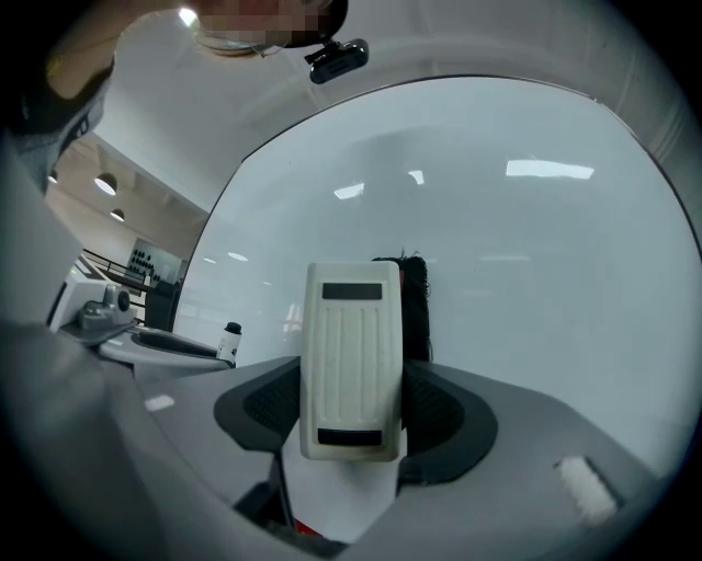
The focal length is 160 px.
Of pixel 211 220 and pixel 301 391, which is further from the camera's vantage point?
pixel 211 220

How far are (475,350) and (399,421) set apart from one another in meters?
0.07

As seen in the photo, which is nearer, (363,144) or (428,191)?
(428,191)

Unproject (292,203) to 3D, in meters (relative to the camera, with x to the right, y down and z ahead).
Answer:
(-0.087, -0.108, 0.223)

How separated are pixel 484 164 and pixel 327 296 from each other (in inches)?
7.56

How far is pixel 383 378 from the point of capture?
2.91 inches

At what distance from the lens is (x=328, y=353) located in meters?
0.08

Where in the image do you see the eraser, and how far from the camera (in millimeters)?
(351, 359), 76 millimeters

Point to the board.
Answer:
(527, 251)

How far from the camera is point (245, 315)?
0.19m

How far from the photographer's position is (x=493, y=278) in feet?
0.31

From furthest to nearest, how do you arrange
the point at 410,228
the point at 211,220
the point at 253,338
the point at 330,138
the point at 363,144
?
1. the point at 211,220
2. the point at 330,138
3. the point at 363,144
4. the point at 253,338
5. the point at 410,228

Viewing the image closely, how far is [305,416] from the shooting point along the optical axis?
71mm

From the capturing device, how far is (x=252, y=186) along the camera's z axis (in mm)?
335

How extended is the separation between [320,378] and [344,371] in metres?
0.01

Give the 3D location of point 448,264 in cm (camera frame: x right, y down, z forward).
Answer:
(7.1, -0.9, 11.2)

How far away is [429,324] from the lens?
10.4 cm

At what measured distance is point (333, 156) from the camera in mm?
222

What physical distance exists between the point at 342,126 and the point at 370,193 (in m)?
0.23
